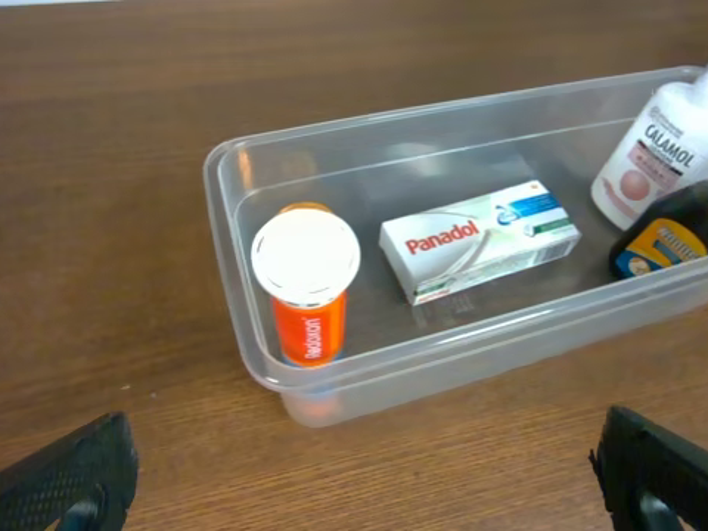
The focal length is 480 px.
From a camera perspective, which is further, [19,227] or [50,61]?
[50,61]

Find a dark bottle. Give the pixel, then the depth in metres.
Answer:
(695,220), 0.255 metres

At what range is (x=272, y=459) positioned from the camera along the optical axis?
0.25 metres

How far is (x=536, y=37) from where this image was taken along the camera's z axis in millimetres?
487

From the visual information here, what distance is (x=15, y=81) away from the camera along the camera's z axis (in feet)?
1.34

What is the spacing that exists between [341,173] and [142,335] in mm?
150

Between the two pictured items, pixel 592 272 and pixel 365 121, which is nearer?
pixel 365 121

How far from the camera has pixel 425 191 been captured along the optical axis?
1.022 feet

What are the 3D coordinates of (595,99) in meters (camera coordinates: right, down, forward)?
(0.149, -0.103, 0.289)

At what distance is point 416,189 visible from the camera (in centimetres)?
30.9

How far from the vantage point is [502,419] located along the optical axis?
266 mm

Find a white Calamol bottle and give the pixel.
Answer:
[674, 136]

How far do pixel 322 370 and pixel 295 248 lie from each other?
0.05 metres

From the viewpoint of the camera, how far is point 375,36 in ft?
1.55

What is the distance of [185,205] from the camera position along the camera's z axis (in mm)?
341

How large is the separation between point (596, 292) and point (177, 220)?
0.867ft

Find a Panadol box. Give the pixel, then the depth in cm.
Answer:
[483, 244], 29.5 cm

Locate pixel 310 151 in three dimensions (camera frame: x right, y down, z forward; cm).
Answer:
(-2.3, -6.0, 25.3)

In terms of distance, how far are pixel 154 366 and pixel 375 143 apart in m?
0.18

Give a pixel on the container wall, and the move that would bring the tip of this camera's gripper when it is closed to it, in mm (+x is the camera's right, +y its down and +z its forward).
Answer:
[518, 332], offset (66, -6, 103)

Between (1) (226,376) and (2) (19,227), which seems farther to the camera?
(2) (19,227)

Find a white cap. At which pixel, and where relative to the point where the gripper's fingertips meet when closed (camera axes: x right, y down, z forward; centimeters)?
(307, 288), offset (-1.7, -2.7, 5.4)
